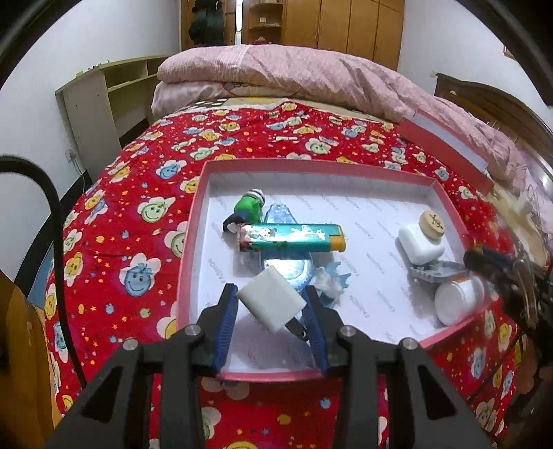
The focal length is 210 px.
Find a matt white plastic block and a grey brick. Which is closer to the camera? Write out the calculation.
Matt white plastic block: at (272, 301), depth ≈ 10.0 cm
Grey brick: at (434, 269), depth ≈ 14.5 cm
Compare the depths: 10.0 < 14.5
Answer: matt white plastic block
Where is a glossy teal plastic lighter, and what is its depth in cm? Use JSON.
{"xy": [292, 238], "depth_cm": 14.8}
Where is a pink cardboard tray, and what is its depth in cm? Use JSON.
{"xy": [194, 221], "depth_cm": 15.2}
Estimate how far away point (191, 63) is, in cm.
49.9
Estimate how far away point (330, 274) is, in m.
0.14
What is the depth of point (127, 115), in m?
1.24
